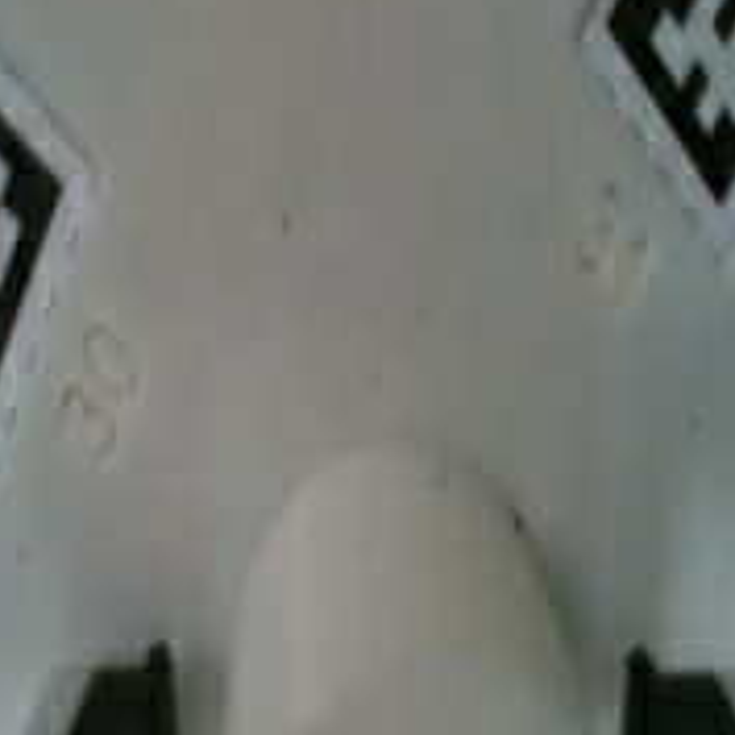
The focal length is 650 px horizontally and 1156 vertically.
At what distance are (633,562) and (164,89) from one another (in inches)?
2.66

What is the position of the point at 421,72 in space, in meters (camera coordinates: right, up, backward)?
(0.006, 0.018, -0.073)

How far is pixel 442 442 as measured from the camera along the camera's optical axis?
8.2 cm

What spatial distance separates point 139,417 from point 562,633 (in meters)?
0.057

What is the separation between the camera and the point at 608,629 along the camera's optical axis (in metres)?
0.089

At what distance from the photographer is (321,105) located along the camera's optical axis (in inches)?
2.86

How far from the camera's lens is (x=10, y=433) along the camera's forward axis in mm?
77

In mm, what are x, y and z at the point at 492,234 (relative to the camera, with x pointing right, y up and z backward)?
(15, 9, -77)

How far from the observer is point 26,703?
8.4 centimetres

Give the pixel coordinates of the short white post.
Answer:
[404, 595]

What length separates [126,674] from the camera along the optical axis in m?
0.079

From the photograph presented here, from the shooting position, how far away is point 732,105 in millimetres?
77

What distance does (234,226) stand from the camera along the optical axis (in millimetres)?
74

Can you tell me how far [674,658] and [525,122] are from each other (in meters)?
0.048
